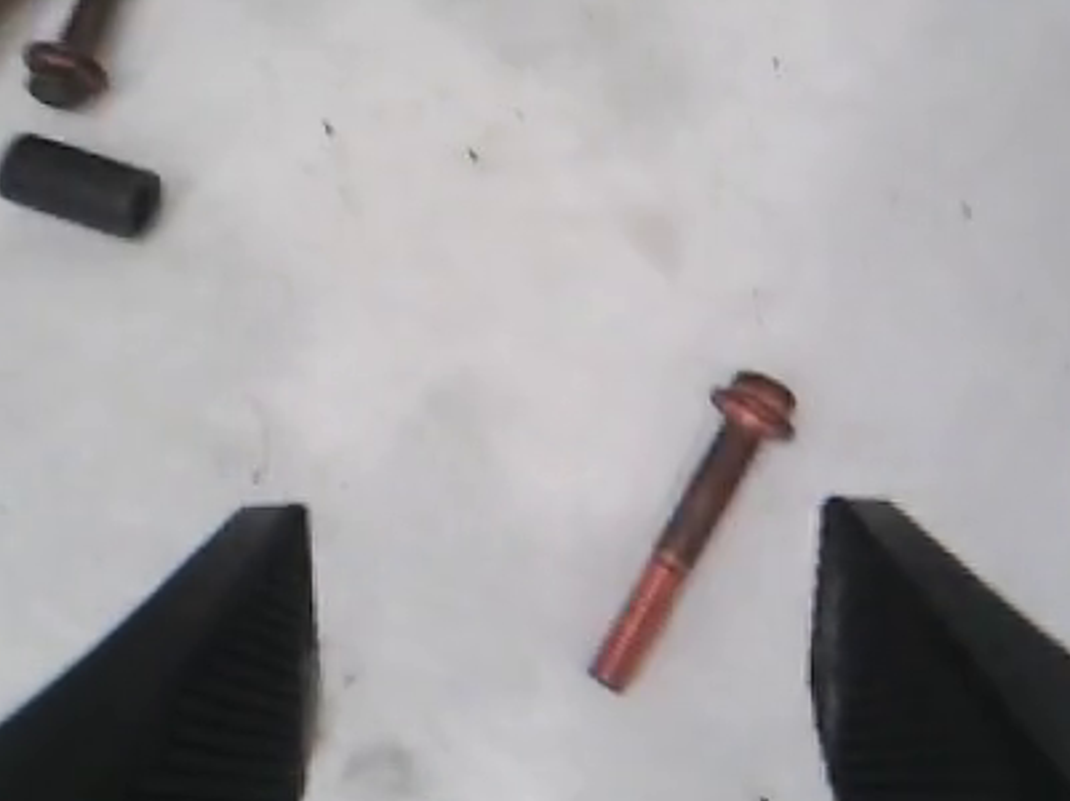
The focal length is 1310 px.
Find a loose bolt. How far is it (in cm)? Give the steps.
Position in the image: (695, 524)
Endpoints: (589, 664), (774, 380)
Apparent size = sqrt((774 - 589)**2 + (664 - 380)**2) = 339 px
Actual size ~ 7.2 cm
Depth = focal length * actual size / apparent size = 1310 * 7.2 / 339 = 27.8 cm
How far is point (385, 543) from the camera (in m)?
0.284
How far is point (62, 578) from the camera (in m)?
0.282
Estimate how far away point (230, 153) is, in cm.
32.8
